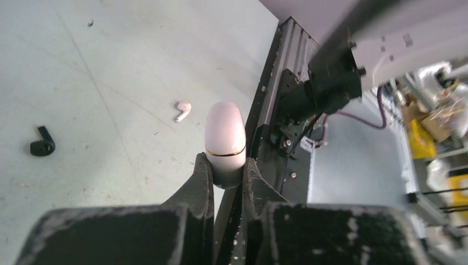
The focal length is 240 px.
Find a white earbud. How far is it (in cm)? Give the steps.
Pixel: (182, 110)
Edges: (182, 119), (183, 101)
Size in pixels = sqrt((183 - 182)^2 + (119 - 101)^2) = 18 px
Physical size: about 2.5 cm
Depth = focal length * physical size / size in pixels = 240 * 2.5 / 18 = 33.3 cm
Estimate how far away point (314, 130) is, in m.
0.491
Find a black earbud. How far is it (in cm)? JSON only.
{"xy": [41, 144], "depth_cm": 21.3}
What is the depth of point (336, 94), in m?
0.357
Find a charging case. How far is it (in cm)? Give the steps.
Pixel: (224, 136)
Edges: (225, 101), (225, 189)
Size in pixels = 189 - 101 = 88 px
Physical size: about 4.8 cm
Depth = focal length * physical size / size in pixels = 240 * 4.8 / 88 = 13.1 cm
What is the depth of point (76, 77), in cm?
26.1
